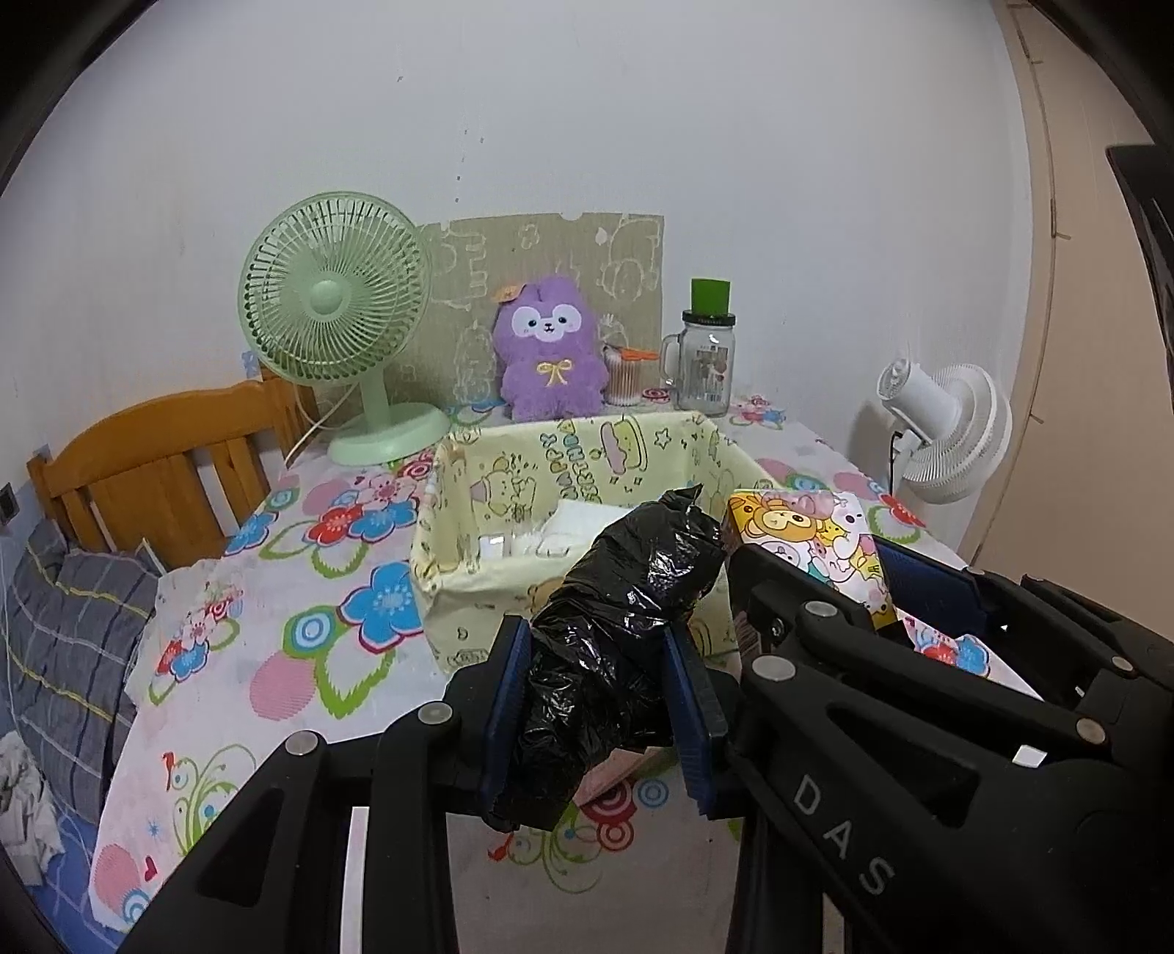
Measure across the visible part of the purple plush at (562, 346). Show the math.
Physical span ≈ 12.8 cm
Opposite edges: (500, 356), (597, 341)
Span in pixels = √((597 − 500)² + (356 − 341)²) = 98 px
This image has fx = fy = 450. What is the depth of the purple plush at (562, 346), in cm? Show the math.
Distance from the camera = focal length × physical span ÷ span in pixels = 450 × 12.8 ÷ 98 = 58.8 cm
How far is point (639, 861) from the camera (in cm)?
15.8
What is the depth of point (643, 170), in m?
0.522
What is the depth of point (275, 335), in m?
0.360
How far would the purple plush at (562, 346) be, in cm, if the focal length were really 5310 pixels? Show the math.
Distance from the camera = focal length × physical span ÷ span in pixels = 5310 × 12.8 ÷ 98 = 693.6 cm
